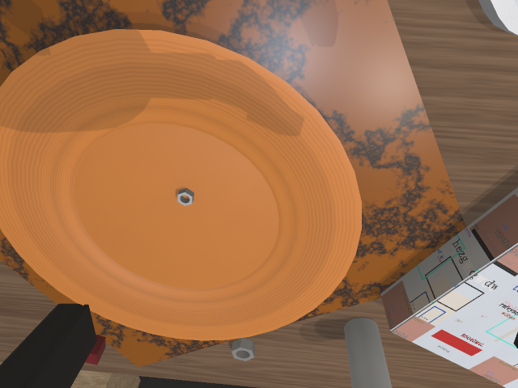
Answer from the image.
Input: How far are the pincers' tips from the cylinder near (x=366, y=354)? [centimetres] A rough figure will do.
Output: 21 centimetres.
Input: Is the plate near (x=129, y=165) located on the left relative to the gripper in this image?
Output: Yes.
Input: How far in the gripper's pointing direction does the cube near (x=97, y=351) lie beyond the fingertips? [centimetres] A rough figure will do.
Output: 17 centimetres.
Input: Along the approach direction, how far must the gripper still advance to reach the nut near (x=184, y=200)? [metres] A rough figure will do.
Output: 0.14 metres.
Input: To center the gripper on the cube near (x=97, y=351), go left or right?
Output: Left.
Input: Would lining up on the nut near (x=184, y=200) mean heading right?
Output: No.
